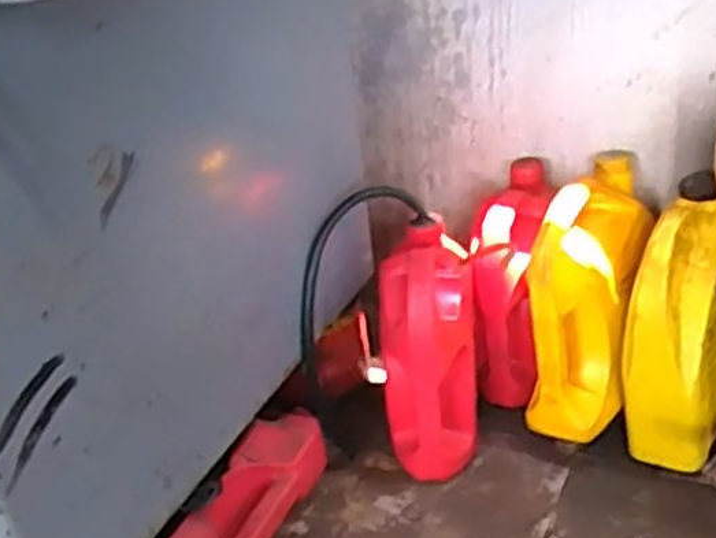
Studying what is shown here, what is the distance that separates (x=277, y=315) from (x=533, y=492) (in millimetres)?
393

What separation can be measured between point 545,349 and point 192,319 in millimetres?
452

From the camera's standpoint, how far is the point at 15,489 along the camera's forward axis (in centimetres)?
71.1

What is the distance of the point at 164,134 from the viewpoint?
81.0 centimetres

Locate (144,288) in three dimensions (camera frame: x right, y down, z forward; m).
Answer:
(-0.193, 0.017, 0.815)

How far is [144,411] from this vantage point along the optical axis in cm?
84.5

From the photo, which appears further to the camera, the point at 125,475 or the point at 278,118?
the point at 278,118

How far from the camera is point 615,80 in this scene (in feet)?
3.64

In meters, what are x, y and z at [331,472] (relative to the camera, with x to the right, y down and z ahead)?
(-0.034, 0.265, 1.175)

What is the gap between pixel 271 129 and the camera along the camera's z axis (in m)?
1.09

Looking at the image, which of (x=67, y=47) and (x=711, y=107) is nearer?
(x=67, y=47)

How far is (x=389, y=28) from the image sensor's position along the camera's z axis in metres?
1.20

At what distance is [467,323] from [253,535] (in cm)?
34.9

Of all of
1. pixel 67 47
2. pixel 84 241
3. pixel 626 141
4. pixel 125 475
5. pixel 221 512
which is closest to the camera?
pixel 67 47

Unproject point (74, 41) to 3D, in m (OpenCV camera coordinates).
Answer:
(-0.205, -0.164, 0.655)

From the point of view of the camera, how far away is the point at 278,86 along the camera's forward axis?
3.437ft

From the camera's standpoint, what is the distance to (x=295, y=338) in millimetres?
1063

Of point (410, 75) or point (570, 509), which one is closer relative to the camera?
point (570, 509)

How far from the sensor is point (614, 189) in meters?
1.16

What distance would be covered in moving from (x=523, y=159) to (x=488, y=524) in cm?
47.6

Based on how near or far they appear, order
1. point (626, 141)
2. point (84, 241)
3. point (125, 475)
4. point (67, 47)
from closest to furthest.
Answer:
1. point (67, 47)
2. point (84, 241)
3. point (125, 475)
4. point (626, 141)

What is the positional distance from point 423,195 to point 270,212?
0.863ft

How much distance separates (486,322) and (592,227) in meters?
0.18
